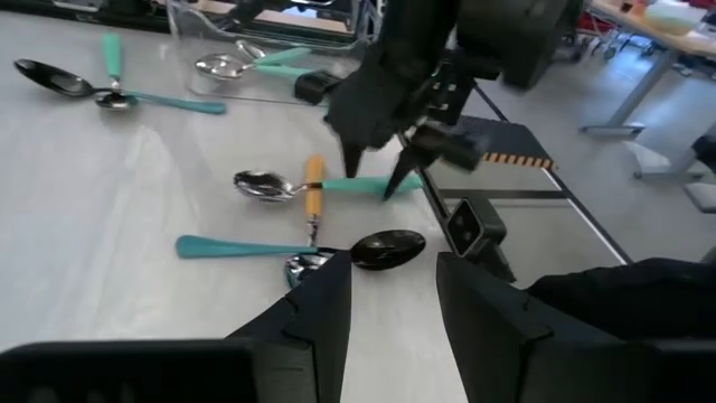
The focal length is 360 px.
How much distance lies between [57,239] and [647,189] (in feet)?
9.576

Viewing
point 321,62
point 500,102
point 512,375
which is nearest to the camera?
point 512,375

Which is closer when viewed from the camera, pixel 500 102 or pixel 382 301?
pixel 382 301

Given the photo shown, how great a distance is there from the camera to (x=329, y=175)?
393mm

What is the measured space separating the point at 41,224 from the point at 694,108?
482.2 centimetres

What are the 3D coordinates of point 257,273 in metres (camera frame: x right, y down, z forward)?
(-0.082, 0.054, 0.287)

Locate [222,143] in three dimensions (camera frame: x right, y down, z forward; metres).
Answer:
(-0.150, -0.066, 0.389)

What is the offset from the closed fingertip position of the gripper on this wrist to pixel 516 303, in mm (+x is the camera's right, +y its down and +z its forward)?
(21, 0, -38)

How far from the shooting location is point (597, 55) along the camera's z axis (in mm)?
4376

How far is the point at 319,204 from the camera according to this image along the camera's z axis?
13.66 inches

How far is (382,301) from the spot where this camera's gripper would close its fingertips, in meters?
0.195

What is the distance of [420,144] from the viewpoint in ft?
1.032

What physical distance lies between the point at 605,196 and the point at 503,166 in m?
0.637

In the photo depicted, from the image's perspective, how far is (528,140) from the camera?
2.385m

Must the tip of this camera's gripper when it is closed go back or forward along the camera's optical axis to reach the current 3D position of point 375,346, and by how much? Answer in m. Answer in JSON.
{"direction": "forward", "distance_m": 0.157}

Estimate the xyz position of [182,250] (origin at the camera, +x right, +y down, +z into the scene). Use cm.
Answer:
(-14.0, 3.5, 28.3)

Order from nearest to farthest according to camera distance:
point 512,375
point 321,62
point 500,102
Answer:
point 512,375 < point 321,62 < point 500,102

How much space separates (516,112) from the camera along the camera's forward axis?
272.7cm

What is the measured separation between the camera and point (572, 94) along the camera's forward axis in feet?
10.765

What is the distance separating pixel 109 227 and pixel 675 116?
4293mm

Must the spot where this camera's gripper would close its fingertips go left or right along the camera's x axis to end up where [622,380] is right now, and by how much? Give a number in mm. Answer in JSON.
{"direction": "right", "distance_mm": 19}

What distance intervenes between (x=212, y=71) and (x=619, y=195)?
8.084 feet

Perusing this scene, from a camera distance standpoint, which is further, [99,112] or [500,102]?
[500,102]

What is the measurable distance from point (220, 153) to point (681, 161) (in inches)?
126.17

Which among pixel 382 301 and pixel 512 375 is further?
pixel 382 301

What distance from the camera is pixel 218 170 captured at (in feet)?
1.177

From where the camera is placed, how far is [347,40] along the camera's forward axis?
594mm
